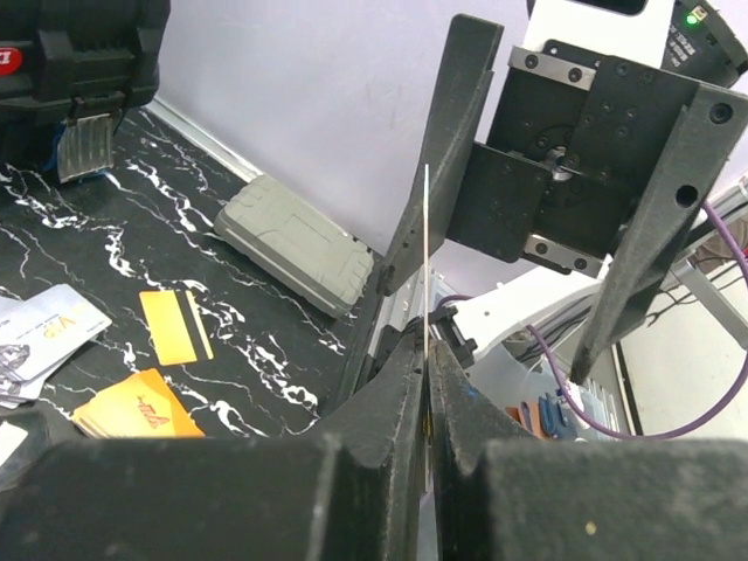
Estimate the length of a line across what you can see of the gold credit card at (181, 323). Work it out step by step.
Physical size ≈ 5.1 cm
Edge pixels: (150, 333), (200, 318)
Apparent size = sqrt((200 - 150)^2 + (333 - 318)^2) = 52 px
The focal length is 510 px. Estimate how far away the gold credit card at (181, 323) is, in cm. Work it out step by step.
Distance from the camera = focal length * physical size / apparent size = 510 * 5.1 / 52 = 50.0 cm
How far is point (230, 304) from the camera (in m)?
0.58
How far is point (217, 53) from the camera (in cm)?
70.8
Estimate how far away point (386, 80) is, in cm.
70.8
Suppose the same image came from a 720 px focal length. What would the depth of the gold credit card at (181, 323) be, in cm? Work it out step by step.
Distance from the camera = focal length * physical size / apparent size = 720 * 5.1 / 52 = 70.6 cm
